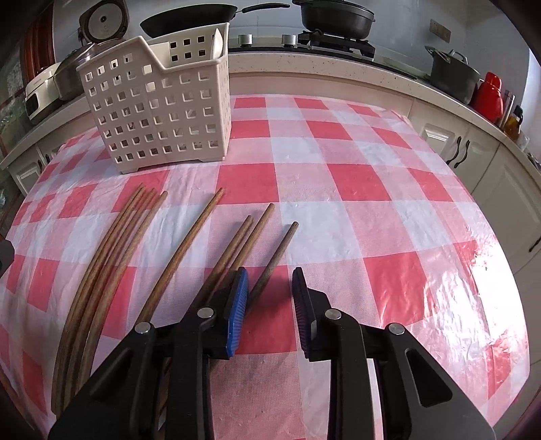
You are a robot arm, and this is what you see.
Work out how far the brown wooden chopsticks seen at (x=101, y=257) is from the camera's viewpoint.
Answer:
13.0 centimeters.
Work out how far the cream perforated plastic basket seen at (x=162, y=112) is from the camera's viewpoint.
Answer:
15.5 centimeters.
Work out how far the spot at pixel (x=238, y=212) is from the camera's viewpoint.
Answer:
16.7 centimeters.
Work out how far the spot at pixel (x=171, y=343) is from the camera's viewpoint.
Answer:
6.0 centimeters.
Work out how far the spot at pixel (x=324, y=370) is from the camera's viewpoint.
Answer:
9.6 centimeters.
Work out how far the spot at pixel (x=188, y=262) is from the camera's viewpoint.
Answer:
13.7 centimeters.
